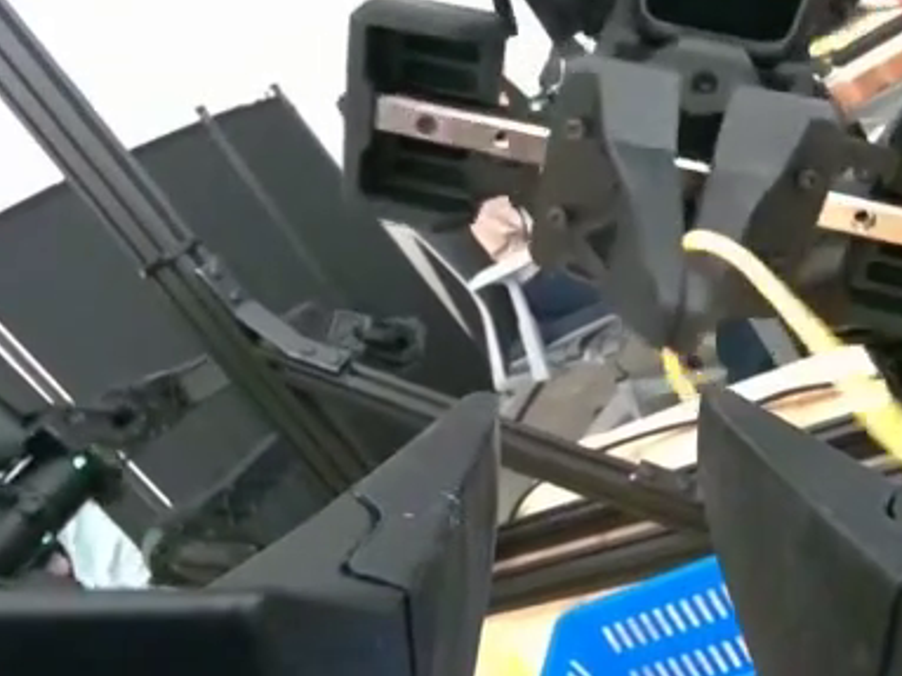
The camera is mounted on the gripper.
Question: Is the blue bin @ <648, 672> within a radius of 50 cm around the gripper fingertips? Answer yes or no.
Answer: Yes

